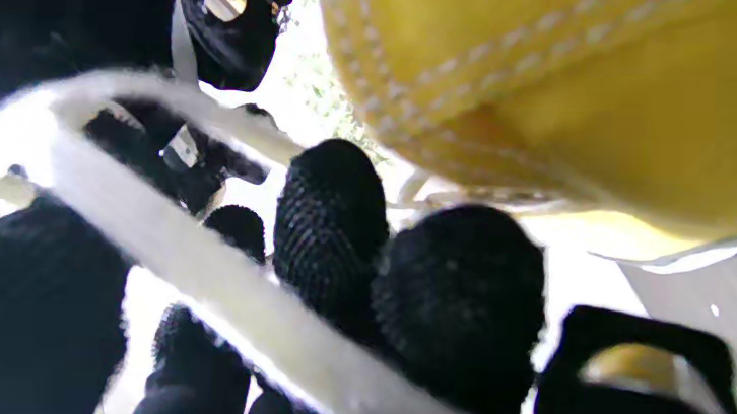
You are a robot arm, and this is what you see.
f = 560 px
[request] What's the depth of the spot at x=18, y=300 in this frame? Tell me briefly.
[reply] 7.4 centimetres, roughly.
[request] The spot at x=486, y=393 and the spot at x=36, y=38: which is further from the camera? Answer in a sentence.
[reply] That's the spot at x=36, y=38.
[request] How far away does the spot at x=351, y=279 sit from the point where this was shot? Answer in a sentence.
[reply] The depth is 9.9 centimetres.
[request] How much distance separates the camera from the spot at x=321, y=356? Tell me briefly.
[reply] About 9.0 centimetres from the camera.
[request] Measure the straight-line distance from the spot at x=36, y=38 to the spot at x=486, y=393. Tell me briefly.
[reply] About 12.5 centimetres, straight-line.
